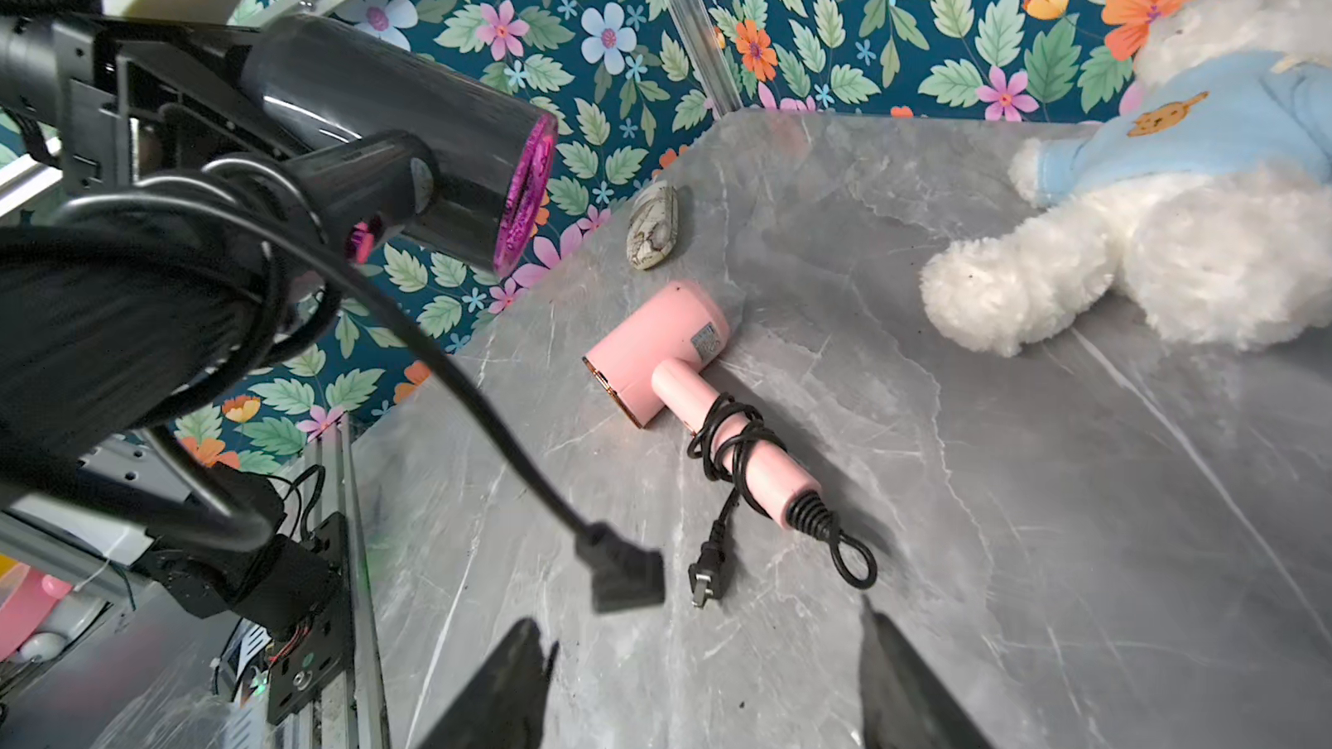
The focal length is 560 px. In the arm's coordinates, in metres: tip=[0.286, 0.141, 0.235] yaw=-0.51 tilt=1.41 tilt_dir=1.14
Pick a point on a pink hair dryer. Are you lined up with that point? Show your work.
Pink hair dryer: pixel (651, 357)
Spot straight below the gripper: below the picture
Offset right in the picture ≈ -0.107 m
Offset up in the picture ≈ 0.304 m
Picture right, in the arm's axes = (cos(yaw), sin(yaw)) = (cos(-0.51), sin(-0.51)) = (0.873, -0.488)
Picture up, in the arm's axes = (-sin(yaw), cos(yaw)) = (0.488, 0.873)
Move = offset right × picture right + offset up × picture up = -0.107 × (0.873, -0.488) + 0.304 × (0.488, 0.873) = (0.055, 0.318) m
Goal = tip + move = (0.286, 0.141) + (0.055, 0.318) = (0.341, 0.459) m
Length of the move = √(0.055² + 0.318²) = 0.323 m
Lined up (within 0.02 m)? 0.323 ≥ 0.02, so no
